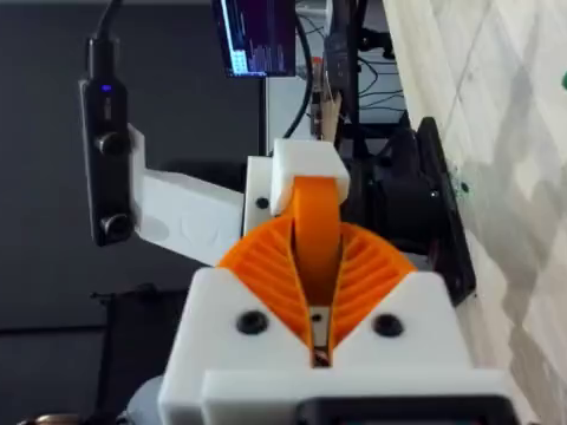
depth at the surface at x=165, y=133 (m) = 2.15
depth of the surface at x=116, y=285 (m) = 1.99
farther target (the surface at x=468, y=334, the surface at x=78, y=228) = surface at x=78, y=228
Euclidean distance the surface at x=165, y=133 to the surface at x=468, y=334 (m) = 1.98
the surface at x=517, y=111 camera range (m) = 0.31
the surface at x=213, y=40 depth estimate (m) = 2.29
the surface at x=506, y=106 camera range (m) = 0.32
